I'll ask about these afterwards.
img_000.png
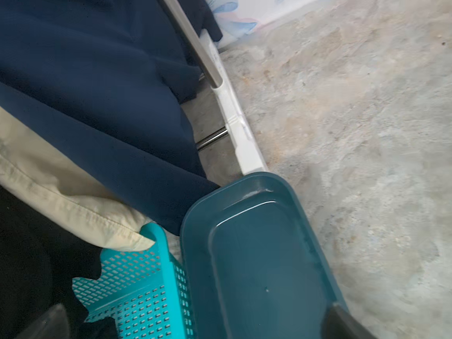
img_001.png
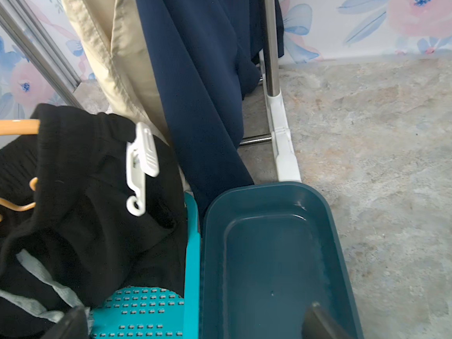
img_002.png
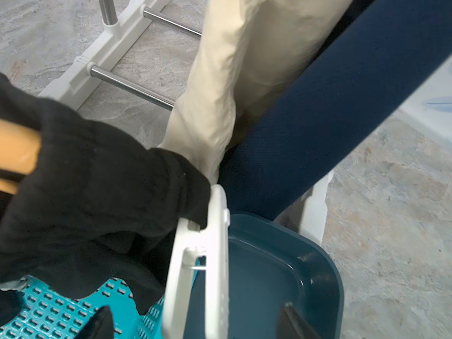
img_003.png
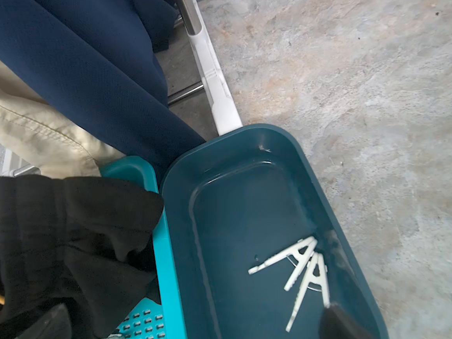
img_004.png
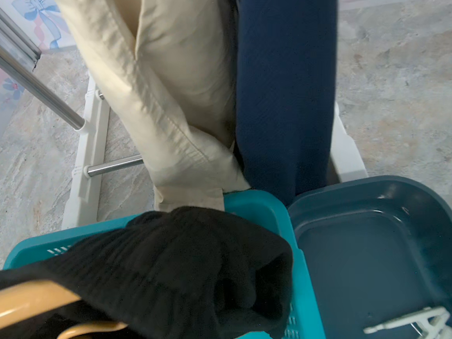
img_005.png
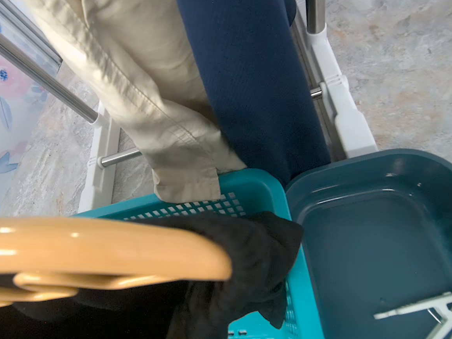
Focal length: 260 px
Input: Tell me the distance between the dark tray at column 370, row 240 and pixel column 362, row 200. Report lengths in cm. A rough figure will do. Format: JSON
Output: {"result_cm": 4}
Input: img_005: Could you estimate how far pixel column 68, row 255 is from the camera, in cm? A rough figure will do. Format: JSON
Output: {"result_cm": 6}
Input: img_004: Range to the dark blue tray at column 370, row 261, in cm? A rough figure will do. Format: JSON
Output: {"result_cm": 32}
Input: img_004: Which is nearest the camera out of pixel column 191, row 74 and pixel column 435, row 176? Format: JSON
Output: {"result": "pixel column 191, row 74"}
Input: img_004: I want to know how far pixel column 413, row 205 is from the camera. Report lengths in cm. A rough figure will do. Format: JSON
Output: {"result_cm": 31}
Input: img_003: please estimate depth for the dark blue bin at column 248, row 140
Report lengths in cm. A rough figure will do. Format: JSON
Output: {"result_cm": 32}
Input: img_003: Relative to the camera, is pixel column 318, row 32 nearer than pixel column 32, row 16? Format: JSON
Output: {"result": false}
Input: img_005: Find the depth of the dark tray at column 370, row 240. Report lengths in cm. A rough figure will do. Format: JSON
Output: {"result_cm": 31}
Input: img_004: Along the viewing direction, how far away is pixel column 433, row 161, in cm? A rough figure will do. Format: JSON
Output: {"result_cm": 36}
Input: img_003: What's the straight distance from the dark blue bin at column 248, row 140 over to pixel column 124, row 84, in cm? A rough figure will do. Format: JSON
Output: {"result_cm": 16}
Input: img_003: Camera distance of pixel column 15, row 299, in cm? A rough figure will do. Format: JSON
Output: {"result_cm": 18}
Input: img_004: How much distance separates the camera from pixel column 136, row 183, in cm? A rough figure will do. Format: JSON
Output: {"result_cm": 44}
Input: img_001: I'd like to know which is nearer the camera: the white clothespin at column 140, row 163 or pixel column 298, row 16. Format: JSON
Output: {"result": "white clothespin at column 140, row 163"}
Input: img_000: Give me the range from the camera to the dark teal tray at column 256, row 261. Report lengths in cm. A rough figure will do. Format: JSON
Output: {"result_cm": 37}
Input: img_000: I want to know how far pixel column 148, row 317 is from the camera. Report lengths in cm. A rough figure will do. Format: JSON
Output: {"result_cm": 40}
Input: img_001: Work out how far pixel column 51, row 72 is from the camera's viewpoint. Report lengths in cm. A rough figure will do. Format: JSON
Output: {"result_cm": 45}
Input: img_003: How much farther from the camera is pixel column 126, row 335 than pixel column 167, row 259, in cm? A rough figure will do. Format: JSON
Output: {"result_cm": 8}
